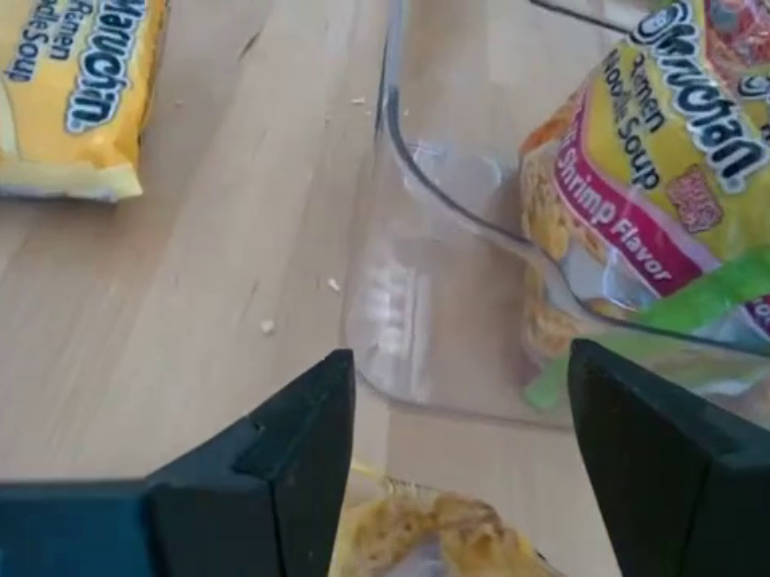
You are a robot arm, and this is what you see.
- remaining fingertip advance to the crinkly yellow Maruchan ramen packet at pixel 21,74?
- 3.9 in
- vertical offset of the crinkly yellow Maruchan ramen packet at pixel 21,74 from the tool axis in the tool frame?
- up by 2.5 in
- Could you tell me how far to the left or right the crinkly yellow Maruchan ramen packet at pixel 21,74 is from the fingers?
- left by 5.6 in
